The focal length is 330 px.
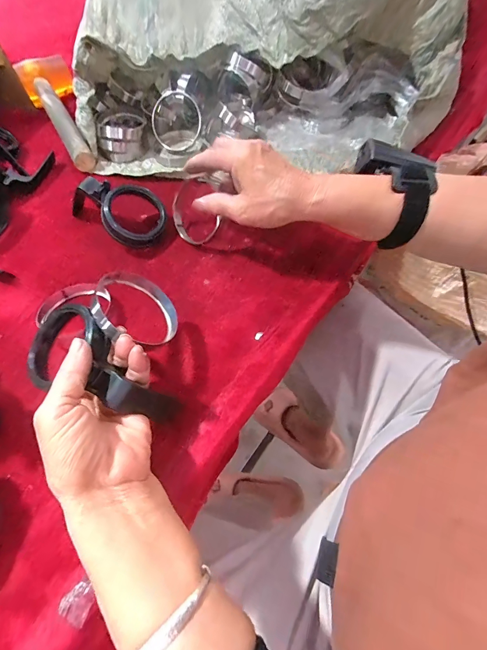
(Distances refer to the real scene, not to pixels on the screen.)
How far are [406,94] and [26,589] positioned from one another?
26.62 inches

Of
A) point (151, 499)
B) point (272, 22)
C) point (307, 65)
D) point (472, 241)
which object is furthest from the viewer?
point (307, 65)

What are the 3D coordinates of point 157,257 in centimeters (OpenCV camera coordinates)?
(-10.0, -7.7, 36.6)

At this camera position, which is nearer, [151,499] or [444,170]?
[151,499]

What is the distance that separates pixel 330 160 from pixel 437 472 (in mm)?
393

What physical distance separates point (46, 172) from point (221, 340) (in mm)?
376

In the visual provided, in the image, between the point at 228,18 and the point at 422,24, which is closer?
the point at 422,24

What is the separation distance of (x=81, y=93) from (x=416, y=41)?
1.427ft

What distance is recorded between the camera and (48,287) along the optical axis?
0.352 m

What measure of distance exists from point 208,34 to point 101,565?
683 millimetres

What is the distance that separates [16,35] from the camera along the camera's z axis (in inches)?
37.64

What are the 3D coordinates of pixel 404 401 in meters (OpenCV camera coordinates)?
(0.191, 0.092, 0.407)

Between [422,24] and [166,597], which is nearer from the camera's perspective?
[166,597]

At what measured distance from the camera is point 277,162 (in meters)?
0.290

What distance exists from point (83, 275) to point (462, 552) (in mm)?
387

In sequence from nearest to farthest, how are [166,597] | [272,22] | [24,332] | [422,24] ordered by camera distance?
1. [166,597]
2. [24,332]
3. [422,24]
4. [272,22]

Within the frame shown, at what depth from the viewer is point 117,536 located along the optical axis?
18.1 centimetres

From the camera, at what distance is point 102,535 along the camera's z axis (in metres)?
0.179

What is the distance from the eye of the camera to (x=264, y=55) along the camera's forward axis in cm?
45.7

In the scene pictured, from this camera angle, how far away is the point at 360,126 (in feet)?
1.599

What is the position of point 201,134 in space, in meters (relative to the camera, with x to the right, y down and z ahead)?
(-0.065, -0.281, 0.479)

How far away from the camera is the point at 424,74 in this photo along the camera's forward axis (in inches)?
16.33

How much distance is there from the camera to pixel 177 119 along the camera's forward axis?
484 mm
